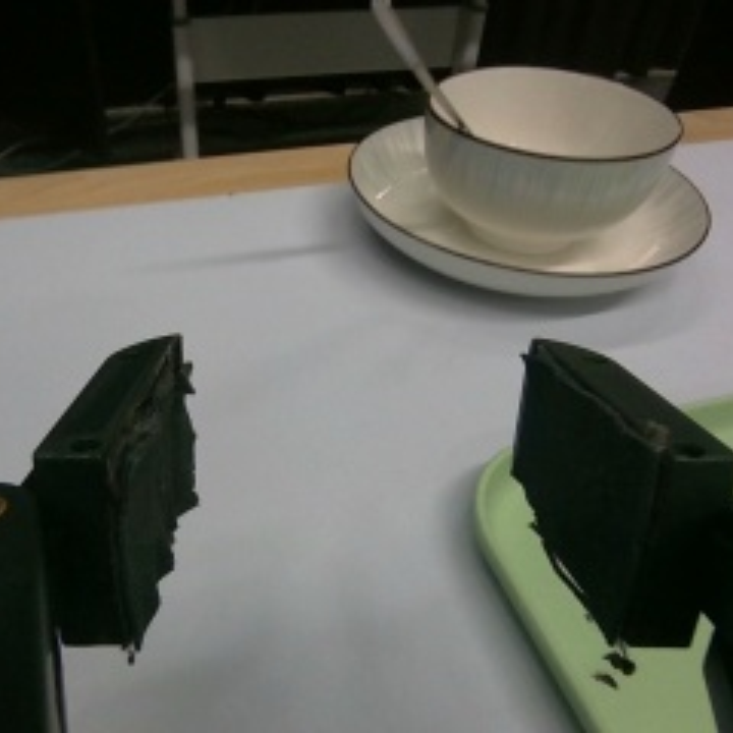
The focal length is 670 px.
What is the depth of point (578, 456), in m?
0.089
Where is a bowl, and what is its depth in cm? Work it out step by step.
Location: (557, 163)
Opposite edges: (429, 160), (670, 160)
Span in the image = 670 − 429 = 241 px
Physical span ≈ 10.2 cm
Distance from the camera = focal length × physical span ÷ span in the image = 670 × 10.2 ÷ 241 = 28.4 cm
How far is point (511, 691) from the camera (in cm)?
17.8
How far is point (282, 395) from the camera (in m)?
0.262
